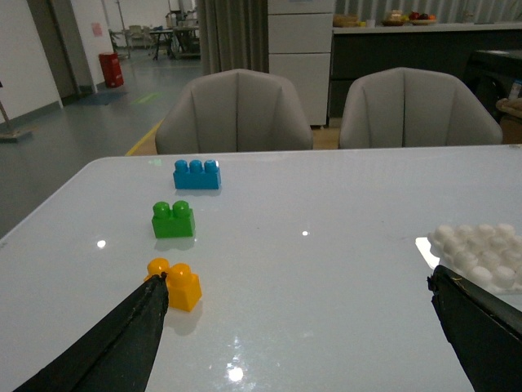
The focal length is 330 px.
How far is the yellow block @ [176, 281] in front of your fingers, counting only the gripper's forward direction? It's 219 mm.
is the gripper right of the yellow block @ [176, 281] Yes
